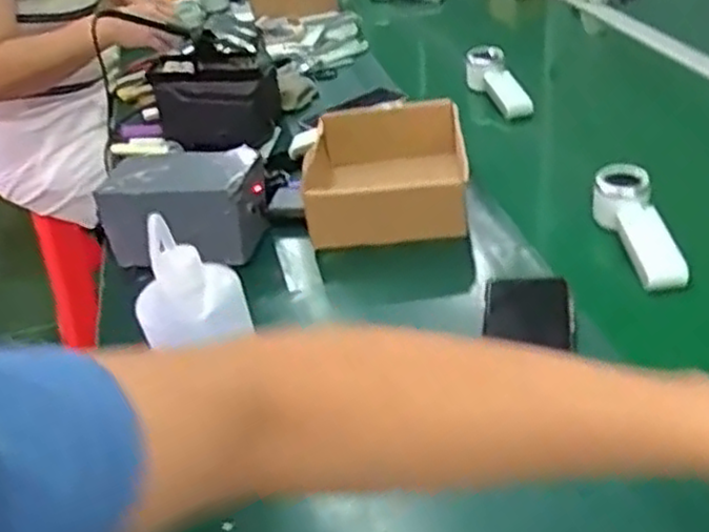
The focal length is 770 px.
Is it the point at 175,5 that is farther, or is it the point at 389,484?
the point at 175,5

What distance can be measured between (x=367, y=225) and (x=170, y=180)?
212 millimetres

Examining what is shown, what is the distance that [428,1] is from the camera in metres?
1.53

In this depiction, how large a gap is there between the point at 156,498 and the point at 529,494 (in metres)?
0.28

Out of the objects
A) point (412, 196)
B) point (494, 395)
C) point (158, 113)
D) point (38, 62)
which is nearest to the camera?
point (494, 395)

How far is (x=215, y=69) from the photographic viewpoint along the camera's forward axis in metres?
1.08

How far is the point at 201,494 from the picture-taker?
0.33 meters

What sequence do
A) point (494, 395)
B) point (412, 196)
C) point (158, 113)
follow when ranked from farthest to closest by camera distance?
1. point (158, 113)
2. point (412, 196)
3. point (494, 395)

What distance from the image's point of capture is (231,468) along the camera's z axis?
1.082 feet

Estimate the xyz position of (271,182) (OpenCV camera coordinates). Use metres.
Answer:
(-0.096, -0.099, 0.914)

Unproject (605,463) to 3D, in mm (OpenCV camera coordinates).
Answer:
(118, 93, 354)

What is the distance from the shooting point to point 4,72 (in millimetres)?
1288

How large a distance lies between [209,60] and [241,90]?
0.442ft

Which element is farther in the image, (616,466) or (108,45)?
(108,45)

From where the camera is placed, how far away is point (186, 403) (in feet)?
1.04

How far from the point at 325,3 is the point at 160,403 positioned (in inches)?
53.66

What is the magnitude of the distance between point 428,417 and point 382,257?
1.571 feet

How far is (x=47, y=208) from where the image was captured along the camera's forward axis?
1500 mm

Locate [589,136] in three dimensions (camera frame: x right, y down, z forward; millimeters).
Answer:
(534, -295, 1696)

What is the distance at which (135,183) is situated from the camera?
32.24 inches

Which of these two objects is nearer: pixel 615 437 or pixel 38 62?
pixel 615 437

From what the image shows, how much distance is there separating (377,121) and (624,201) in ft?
1.08

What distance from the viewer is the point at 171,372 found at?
0.32m
